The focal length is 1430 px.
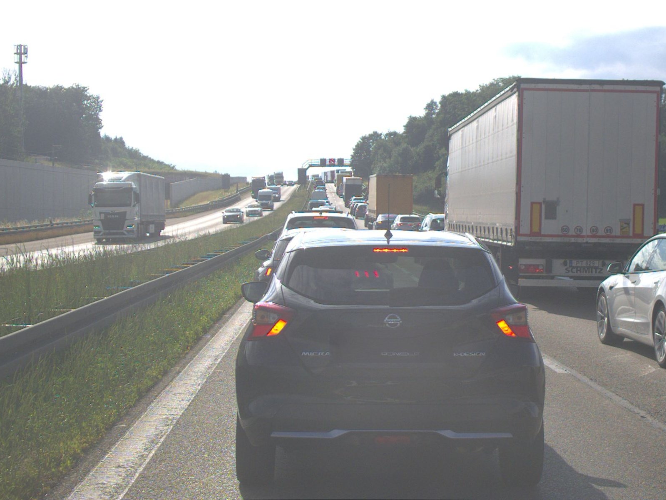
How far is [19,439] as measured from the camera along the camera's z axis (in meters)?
7.99

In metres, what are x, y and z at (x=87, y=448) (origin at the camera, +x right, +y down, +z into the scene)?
(-1.60, 1.29, 9.30)

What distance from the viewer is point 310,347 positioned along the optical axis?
7.53m

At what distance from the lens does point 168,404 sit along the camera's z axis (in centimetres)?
1180

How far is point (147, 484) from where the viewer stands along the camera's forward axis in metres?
8.22

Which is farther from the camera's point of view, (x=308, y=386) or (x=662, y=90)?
(x=662, y=90)

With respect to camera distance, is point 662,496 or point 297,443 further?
point 662,496

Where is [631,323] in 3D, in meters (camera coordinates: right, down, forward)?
(3.56, 0.88, 16.98)

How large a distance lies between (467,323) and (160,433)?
11.3 ft

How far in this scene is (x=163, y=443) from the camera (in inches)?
380

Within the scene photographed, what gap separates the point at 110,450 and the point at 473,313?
319cm

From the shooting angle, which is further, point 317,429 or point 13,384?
point 13,384

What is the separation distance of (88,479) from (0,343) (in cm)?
144

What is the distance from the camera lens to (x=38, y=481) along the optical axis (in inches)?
311

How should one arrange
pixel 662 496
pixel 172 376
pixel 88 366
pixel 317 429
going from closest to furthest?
pixel 317 429, pixel 662 496, pixel 88 366, pixel 172 376

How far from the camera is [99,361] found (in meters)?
10.9

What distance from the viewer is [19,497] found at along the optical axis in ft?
24.3

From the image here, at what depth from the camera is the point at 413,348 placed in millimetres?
7457

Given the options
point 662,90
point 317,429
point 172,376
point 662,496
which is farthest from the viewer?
point 662,90

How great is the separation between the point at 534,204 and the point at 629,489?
17.0 metres

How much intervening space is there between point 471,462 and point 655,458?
2319 mm

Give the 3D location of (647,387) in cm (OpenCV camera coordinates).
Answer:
(300, 130, 1359)

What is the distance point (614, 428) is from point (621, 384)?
9.52 ft
